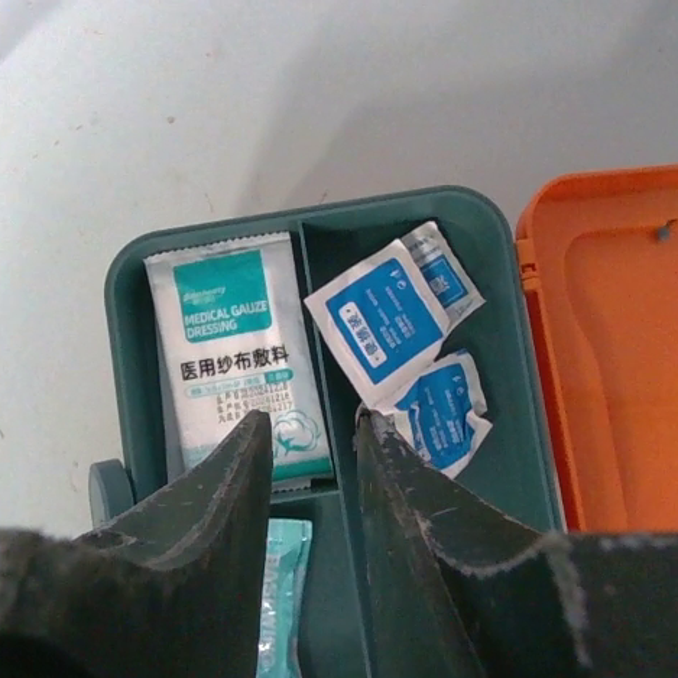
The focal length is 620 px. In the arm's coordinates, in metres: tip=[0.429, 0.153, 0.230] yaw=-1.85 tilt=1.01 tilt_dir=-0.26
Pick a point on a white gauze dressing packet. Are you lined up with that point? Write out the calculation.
White gauze dressing packet: at (223, 285)
Spot straight below the gripper: (322, 423)
Offset right in the picture ≈ -0.039 m
Offset up in the picture ≈ 0.054 m
Picture right, in the arm's axes = (cos(yaw), sin(yaw)) = (cos(-1.85), sin(-1.85)) = (-0.276, -0.961)
Picture up, in the arm's axes = (-sin(yaw), cos(yaw)) = (0.961, -0.276)
Move = offset right × picture right + offset up × picture up = -0.039 × (-0.276, -0.961) + 0.054 × (0.961, -0.276) = (0.063, 0.023) m
Goal = tip + move = (0.429, 0.153) + (0.063, 0.023) = (0.492, 0.176) m
Length of the move = √(0.063² + 0.023²) = 0.067 m
Lined up (within 0.02 m)? 0.067 ≥ 0.02, so no
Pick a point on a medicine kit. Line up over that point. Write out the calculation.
Medicine kit: at (670, 347)
Spot straight below the gripper: (322, 423)
Offset right in the picture ≈ 0.155 m
Offset up in the picture ≈ 0.034 m
Picture right, in the arm's axes = (cos(yaw), sin(yaw)) = (cos(-1.85), sin(-1.85)) = (-0.276, -0.961)
Picture up, in the arm's axes = (-sin(yaw), cos(yaw)) = (0.961, -0.276)
Move = offset right × picture right + offset up × picture up = 0.155 × (-0.276, -0.961) + 0.034 × (0.961, -0.276) = (-0.010, -0.158) m
Goal = tip + move = (0.429, 0.153) + (-0.010, -0.158) = (0.419, -0.005) m
Length of the move = √((-0.010)² + (-0.158)²) = 0.158 m
Lined up to begin with (within 0.02 m)? 0.158 ≥ 0.02, so no
